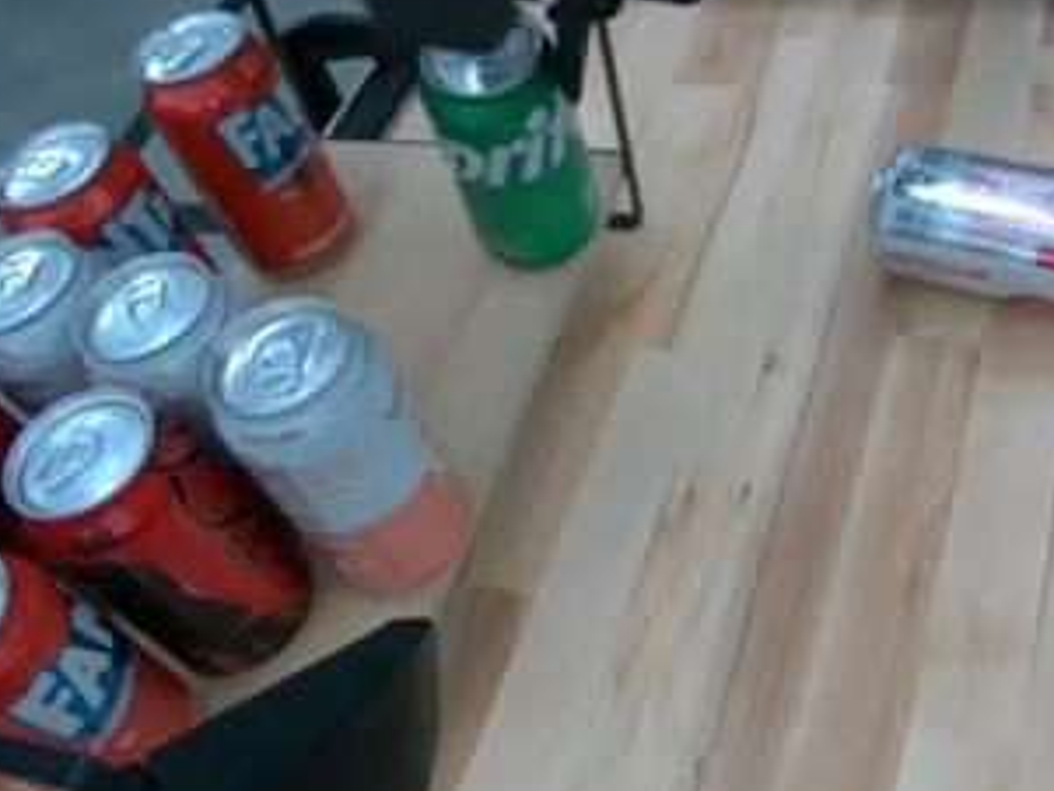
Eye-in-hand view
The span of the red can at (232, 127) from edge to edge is 0.060m.
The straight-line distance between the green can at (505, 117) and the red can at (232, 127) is 0.132m.
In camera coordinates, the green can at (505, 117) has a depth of 0.502m.
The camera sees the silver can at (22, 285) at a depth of 0.443m.
